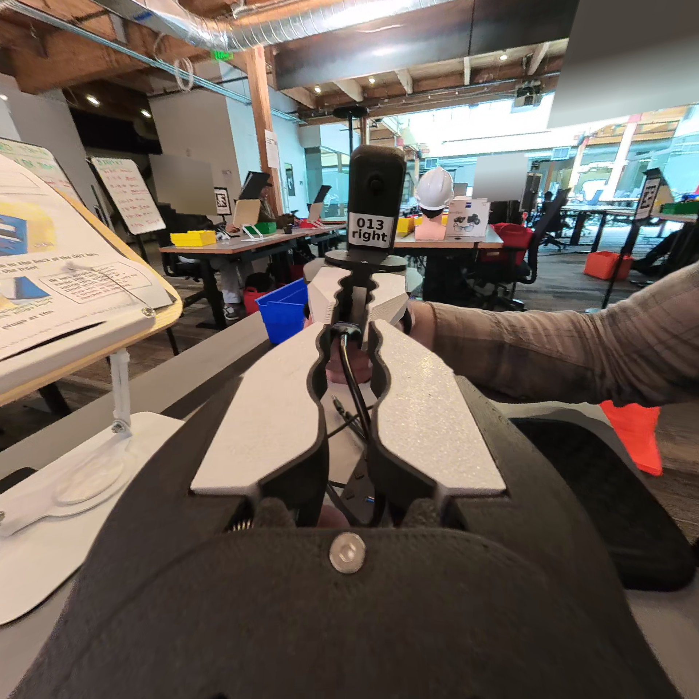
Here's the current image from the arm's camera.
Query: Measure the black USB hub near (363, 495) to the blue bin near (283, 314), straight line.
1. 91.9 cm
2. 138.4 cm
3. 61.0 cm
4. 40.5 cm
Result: 4.
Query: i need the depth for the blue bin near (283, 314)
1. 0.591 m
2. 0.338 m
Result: 1.
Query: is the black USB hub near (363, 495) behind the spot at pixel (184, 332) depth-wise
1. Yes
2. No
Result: 2.
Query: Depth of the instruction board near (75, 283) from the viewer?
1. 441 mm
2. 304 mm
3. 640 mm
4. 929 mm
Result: 2.
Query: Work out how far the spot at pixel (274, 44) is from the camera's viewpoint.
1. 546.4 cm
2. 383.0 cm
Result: 2.
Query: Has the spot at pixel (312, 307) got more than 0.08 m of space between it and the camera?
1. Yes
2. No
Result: 1.
